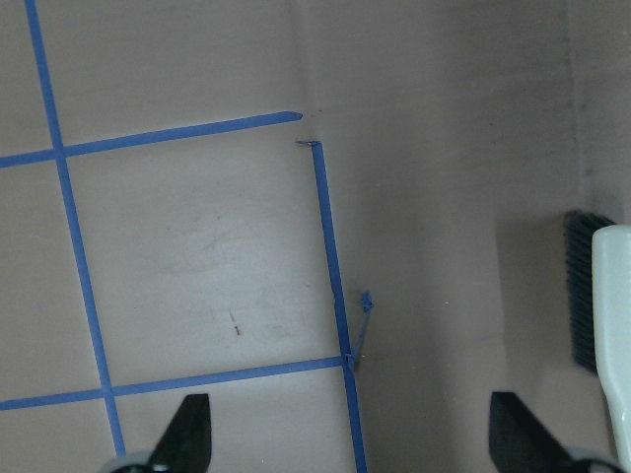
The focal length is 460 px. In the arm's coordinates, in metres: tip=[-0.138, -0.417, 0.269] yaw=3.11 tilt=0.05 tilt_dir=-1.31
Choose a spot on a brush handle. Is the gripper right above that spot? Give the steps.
Brush handle: at (612, 240)
Where the gripper would land: (337, 278)
Error right in the image ≈ 0.224 m
Error up in the image ≈ 0.037 m
Image right, in the arm's axes = (cos(yaw), sin(yaw)) = (cos(3.11), sin(3.11)) = (-1.000, 0.032)
Image up, in the arm's axes = (-sin(yaw), cos(yaw)) = (-0.032, -1.000)
Move = error right × image right + error up × image up = 0.224 × (-1.000, 0.032) + 0.037 × (-0.032, -1.000) = (-0.225, -0.030) m
Target = tip + move = (-0.138, -0.417) + (-0.225, -0.030) = (-0.363, -0.447) m
Length of the move = √((-0.225)² + (-0.030)²) = 0.227 m
Lined up (within 0.02 m)? 0.227 ≥ 0.02, so no
